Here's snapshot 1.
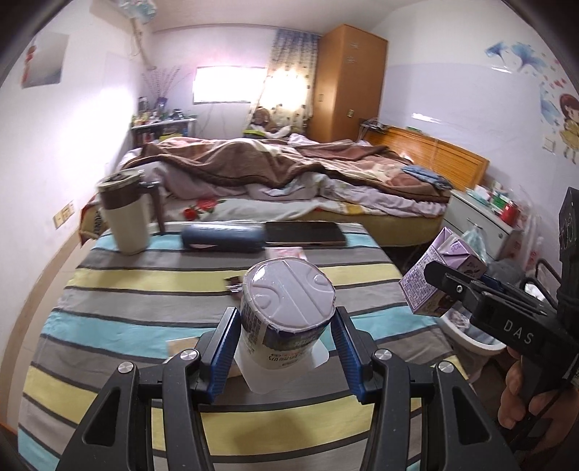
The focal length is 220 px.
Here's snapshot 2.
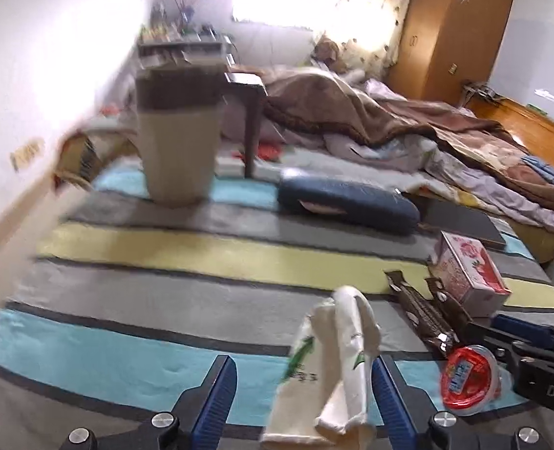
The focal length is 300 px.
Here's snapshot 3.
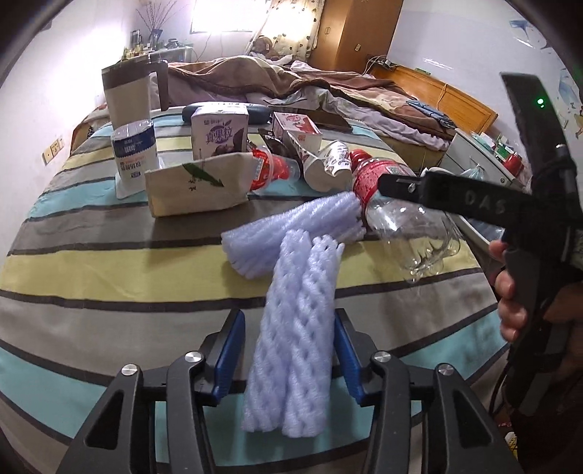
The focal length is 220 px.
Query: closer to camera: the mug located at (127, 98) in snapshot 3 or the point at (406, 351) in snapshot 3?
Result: point at (406, 351) in snapshot 3
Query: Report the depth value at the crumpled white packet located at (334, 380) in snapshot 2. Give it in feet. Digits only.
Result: 0.4
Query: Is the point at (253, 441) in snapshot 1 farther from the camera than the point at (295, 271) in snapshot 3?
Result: Yes
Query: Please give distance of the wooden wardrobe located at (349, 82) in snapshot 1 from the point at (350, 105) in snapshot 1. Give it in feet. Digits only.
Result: 0.9
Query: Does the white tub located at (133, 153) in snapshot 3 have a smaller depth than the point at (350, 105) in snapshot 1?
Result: Yes
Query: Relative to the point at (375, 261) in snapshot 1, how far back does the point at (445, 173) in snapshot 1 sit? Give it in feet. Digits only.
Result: 2.7
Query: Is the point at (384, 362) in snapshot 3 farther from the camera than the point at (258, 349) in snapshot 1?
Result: No
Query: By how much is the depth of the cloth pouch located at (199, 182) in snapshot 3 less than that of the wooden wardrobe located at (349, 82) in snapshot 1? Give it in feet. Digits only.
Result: 5.0
